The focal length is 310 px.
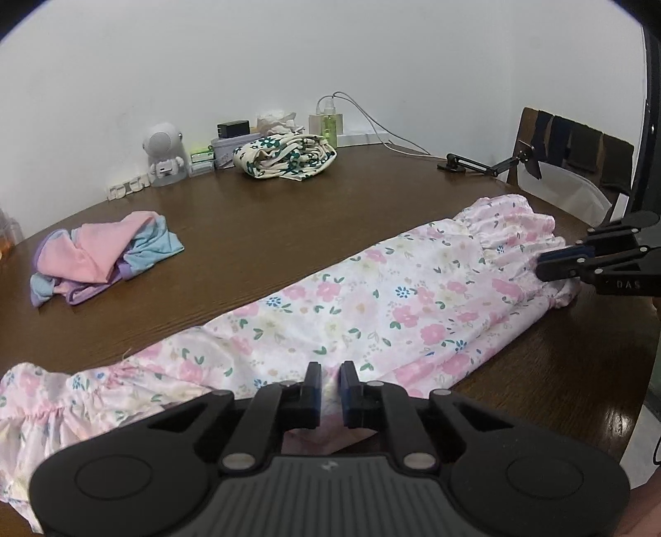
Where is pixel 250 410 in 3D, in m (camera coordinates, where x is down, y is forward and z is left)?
(0.033, 0.083, 0.024)

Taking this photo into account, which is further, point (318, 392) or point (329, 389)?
point (329, 389)

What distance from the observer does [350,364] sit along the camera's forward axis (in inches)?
5.57

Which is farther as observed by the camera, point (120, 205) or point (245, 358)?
point (120, 205)

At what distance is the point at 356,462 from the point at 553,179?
0.849 meters

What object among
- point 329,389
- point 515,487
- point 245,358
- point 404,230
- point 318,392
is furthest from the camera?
point 404,230

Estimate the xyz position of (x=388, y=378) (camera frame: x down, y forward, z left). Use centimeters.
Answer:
(4.3, 16.2, -3.1)

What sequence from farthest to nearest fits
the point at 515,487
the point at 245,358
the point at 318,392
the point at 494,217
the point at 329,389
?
the point at 494,217 → the point at 245,358 → the point at 329,389 → the point at 318,392 → the point at 515,487

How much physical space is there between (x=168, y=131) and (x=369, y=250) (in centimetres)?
52.8

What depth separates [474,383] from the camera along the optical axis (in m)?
0.167

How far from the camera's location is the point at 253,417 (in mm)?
80

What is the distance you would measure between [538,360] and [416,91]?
35.11 inches

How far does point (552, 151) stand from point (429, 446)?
3.313ft

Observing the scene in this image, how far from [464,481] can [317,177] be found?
495 millimetres

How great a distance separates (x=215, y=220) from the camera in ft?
1.192

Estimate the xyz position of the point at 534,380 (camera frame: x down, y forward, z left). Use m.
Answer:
(0.053, 0.163, -0.132)

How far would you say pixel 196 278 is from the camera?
0.261 metres

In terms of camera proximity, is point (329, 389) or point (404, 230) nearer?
point (329, 389)

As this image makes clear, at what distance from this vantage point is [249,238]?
0.316 meters

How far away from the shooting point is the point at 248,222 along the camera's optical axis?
0.349 metres

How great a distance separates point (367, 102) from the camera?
712 mm

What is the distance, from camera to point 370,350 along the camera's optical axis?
180mm

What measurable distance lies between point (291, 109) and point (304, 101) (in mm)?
37
